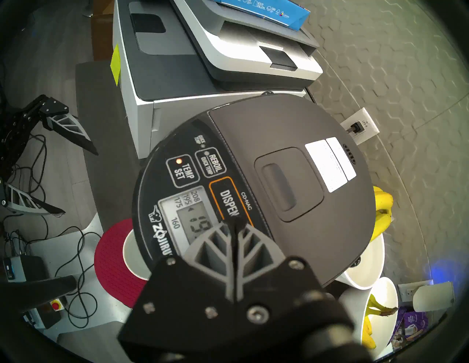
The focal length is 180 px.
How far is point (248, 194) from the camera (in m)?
0.133
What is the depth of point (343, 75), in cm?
42.0
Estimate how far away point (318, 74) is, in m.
0.356
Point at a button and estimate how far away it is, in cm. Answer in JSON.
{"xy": [229, 202], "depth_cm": 12.6}
